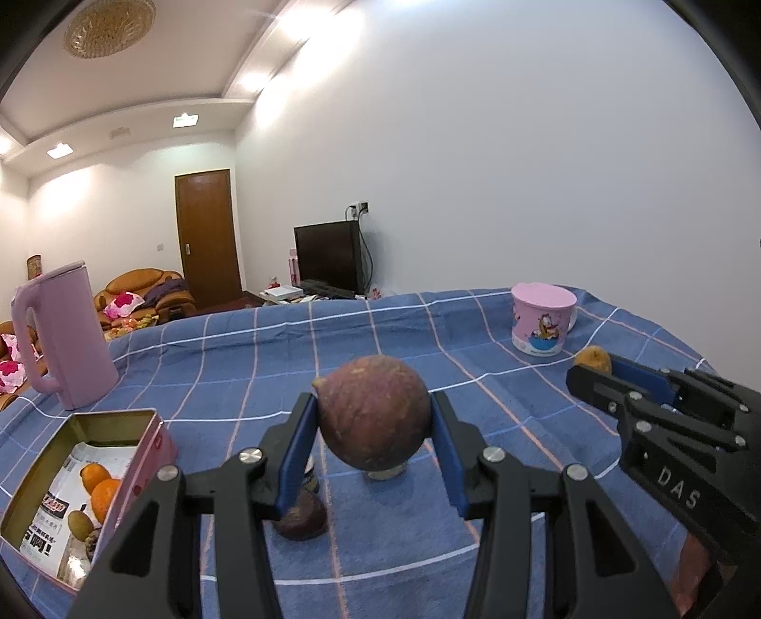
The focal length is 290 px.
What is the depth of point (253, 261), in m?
3.647
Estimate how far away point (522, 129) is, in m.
0.824
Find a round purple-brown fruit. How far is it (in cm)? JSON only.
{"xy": [374, 404], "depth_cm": 9.8}
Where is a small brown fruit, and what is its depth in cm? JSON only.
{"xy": [595, 357], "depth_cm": 12.4}
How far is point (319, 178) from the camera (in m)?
1.977
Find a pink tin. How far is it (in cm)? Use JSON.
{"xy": [542, 308], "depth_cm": 33.7}
